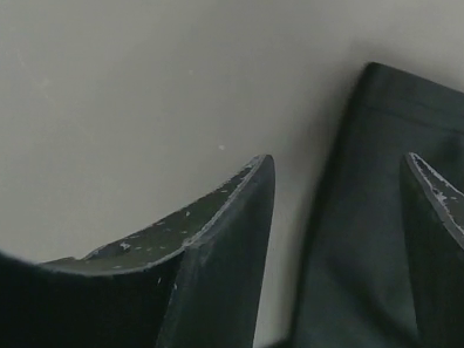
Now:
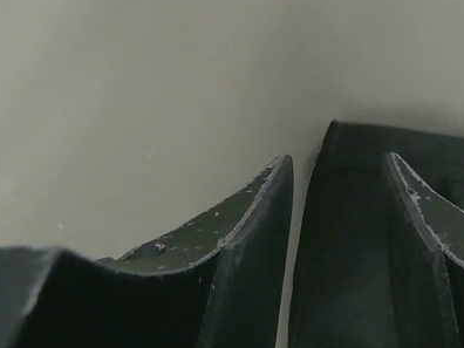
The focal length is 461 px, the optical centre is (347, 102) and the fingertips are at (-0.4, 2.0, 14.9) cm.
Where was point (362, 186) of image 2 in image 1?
[388, 125]
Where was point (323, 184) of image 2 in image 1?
[356, 119]
